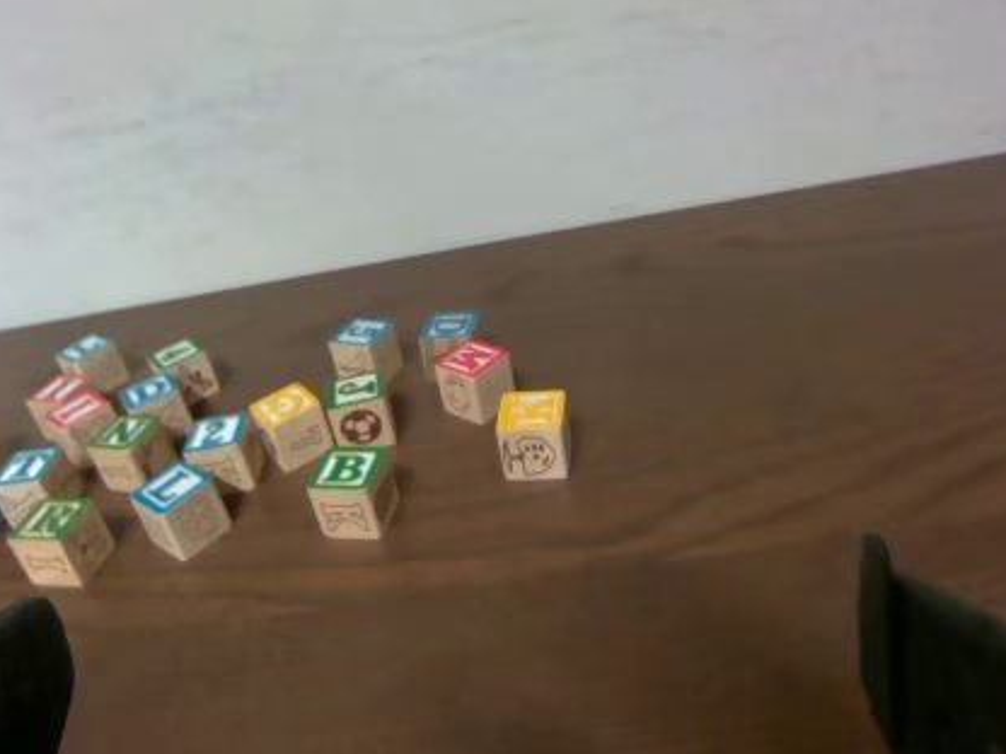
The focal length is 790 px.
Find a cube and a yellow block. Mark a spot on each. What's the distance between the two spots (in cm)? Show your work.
Cube: at (59, 537), depth ≈ 35.6 cm
Yellow block: at (533, 412), depth ≈ 36.6 cm
Gap across the image ≈ 22.4 cm
Depth gap = 36.6 - 35.6 = 1.0 cm
Distance = √(gap across the image² + depth gap²) = √(22.4² + 1.0²) = 22.4 cm
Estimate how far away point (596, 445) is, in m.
0.386
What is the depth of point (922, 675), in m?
0.083
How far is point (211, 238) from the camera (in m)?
0.619
